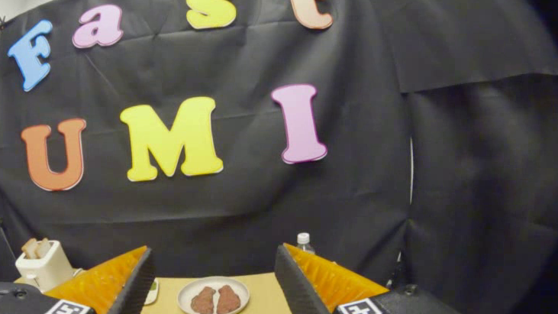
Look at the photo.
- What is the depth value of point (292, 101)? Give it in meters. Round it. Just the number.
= 0.86
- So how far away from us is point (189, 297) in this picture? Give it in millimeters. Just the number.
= 556
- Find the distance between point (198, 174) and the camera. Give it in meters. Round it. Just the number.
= 0.80
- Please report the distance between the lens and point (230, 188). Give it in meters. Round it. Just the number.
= 0.82
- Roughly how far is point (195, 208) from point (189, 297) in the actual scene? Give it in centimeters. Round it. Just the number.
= 35
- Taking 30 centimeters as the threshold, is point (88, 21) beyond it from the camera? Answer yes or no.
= Yes.
